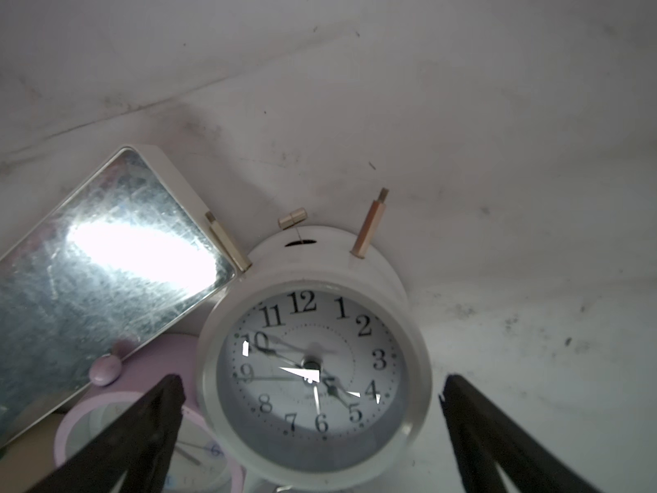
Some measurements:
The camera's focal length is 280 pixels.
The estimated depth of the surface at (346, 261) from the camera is 3.8 in.
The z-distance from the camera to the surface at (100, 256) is 4.0 in.
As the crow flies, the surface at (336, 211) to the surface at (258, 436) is 3.5 in.
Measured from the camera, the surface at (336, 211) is 4.9 in away.
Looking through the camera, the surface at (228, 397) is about 4.0 in away.
